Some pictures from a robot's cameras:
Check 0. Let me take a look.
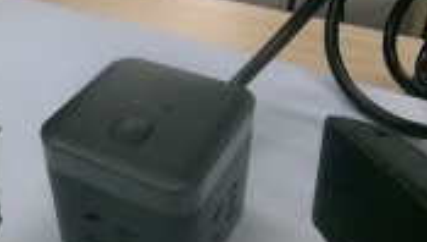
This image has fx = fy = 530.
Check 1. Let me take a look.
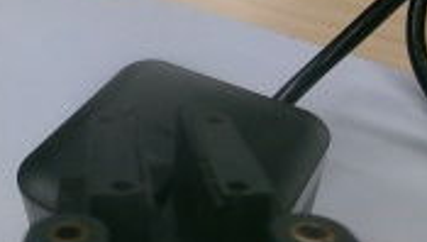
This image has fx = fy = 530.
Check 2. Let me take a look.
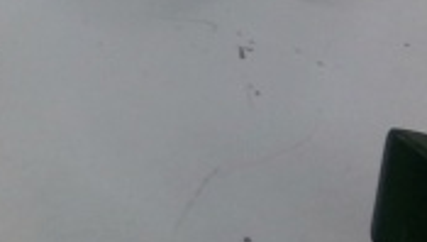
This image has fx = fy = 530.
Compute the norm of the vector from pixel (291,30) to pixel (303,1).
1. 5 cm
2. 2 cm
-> 2.
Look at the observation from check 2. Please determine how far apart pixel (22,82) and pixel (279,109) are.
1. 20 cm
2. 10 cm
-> 2.
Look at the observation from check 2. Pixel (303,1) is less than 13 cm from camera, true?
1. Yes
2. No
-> 2.
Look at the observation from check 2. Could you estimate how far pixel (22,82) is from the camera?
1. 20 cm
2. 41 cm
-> 1.
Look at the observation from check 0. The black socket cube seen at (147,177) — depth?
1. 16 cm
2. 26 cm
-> 1.
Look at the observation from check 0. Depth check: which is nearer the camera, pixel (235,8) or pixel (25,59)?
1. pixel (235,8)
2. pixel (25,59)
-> 2.
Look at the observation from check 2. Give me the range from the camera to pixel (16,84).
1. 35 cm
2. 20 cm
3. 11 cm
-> 2.
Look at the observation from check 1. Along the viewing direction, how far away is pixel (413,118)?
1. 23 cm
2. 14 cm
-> 1.
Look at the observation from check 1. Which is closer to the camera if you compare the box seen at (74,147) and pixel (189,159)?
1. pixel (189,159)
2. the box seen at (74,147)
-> 1.
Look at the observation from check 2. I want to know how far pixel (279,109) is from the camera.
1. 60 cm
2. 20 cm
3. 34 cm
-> 2.
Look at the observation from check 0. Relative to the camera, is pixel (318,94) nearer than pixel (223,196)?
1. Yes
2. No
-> 2.
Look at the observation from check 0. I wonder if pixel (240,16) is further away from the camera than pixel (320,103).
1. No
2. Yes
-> 2.
